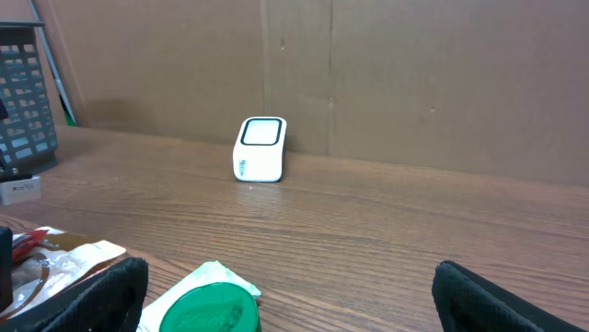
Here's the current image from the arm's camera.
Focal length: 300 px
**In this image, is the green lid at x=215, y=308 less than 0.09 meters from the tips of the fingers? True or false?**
False

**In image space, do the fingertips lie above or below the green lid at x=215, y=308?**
Above

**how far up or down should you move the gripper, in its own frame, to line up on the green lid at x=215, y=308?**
Down by 0.107 meters

